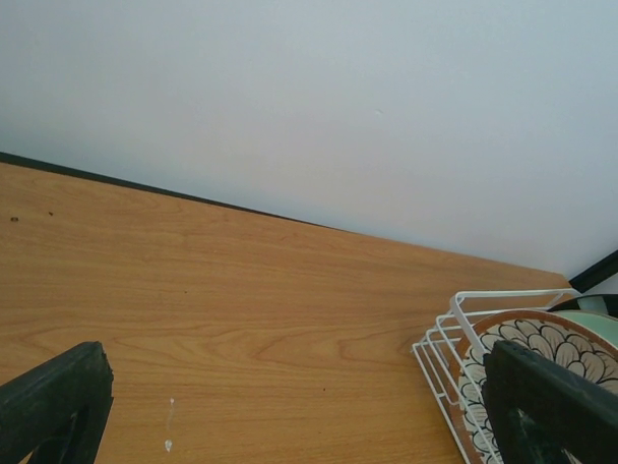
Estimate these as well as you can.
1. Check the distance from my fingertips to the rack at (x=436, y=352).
16.8 in
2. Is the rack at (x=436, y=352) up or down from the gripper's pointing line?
down
